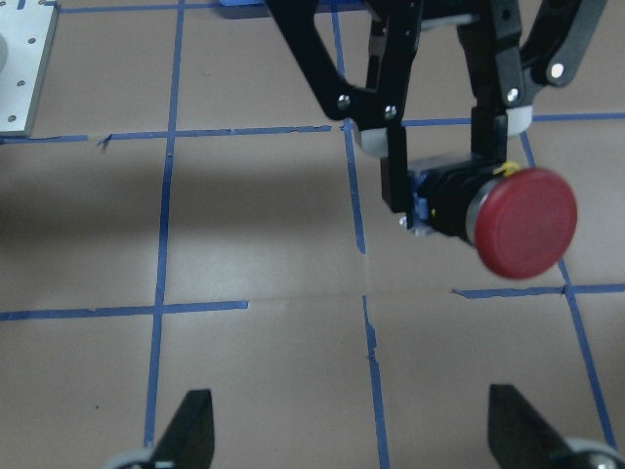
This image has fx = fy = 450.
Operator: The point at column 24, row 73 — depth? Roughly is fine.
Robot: 64 centimeters
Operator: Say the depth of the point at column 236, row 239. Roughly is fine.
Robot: 55 centimeters
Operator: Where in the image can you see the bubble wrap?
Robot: I can't find the bubble wrap in this picture.
